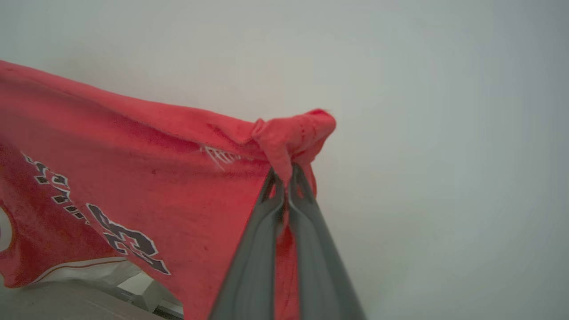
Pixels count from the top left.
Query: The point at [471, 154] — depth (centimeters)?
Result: about 21 cm
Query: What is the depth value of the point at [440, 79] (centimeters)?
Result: about 19 cm
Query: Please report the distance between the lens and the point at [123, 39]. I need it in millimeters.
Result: about 252 mm
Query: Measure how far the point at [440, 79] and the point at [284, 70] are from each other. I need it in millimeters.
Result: about 146 mm
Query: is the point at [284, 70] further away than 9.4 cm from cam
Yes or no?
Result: yes
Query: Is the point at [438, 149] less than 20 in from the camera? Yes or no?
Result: yes
